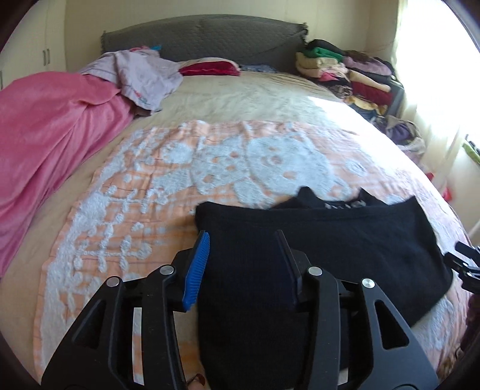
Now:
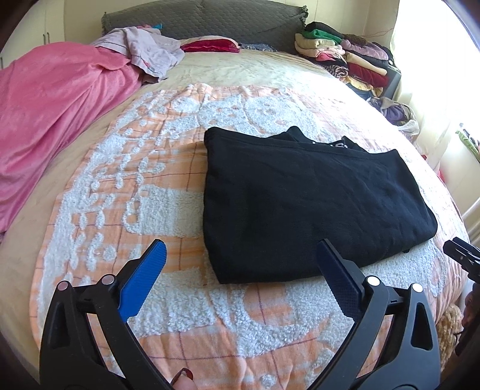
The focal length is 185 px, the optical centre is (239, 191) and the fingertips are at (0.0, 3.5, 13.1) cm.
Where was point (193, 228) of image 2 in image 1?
[186, 332]
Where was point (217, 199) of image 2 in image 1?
[211, 311]
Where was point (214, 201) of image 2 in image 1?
[209, 314]
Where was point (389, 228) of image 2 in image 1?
[404, 309]
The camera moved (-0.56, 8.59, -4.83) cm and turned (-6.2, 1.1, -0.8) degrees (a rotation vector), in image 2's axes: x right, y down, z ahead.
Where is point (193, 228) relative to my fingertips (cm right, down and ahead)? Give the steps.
Same point in image 1: (186, 332)
Lens distortion: too large to triangulate
Depth: about 20.2 cm
Right of the camera: about -5.2 cm
Down from the camera: about 4.2 cm
From the fingertips = (right, down, depth) - fingertips = (-5.2, 4.2, 20.2) - (0.0, 3.5, 13.1) = (-5.2, 0.7, 7.1) cm
If I closed now, would that point be between the fingertips? no
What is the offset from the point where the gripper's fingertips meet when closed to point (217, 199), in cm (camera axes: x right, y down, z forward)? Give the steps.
Same point in image 1: (211, 311)
Lens distortion: too large to triangulate
Depth: about 20.5 cm
Right of the camera = (x - centre x) * depth / focal length = (217 - 239) * 20.5 / 185 = -2.4 cm
Down from the camera = (y - centre y) * depth / focal length = (199 - 191) * 20.5 / 185 = 0.9 cm
From the fingertips = (right, down, depth) - fingertips = (-2.4, 0.9, 20.5) - (0.0, 3.5, 13.1) = (-2.4, -2.6, 7.4) cm
If I closed now, would that point be between the fingertips? no
